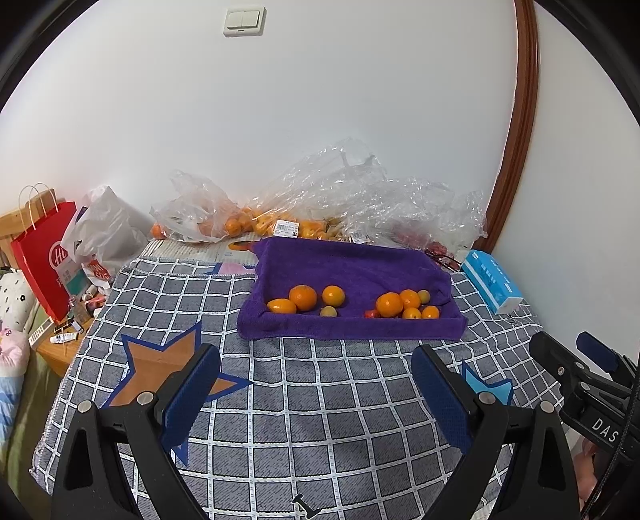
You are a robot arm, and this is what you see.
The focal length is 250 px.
Verify: the spot at x=432, y=198 has smaller depth from the camera than the spot at x=349, y=325. (yes/no)
No.
For this image, determine the depth of the spot at x=146, y=212. [cm] Reply in plain English.
Somewhere near 54.9 cm.
What's the spatial distance between the spot at x=214, y=414 and the spot at x=146, y=212, in cm? Reply in plain English.
I'd say 58.9 cm.
What distance separates the spot at x=231, y=343 from the camera, in cm? Reply in plain English.
Somewhere near 30.3 cm.
Hey, which is nearer the camera, the spot at x=214, y=414 or the spot at x=240, y=321? Reply in plain English.
The spot at x=214, y=414, it seems.
Depth of the spot at x=340, y=229 from the viewer, in cm? Reply in plain English.
About 52.0 cm from the camera.
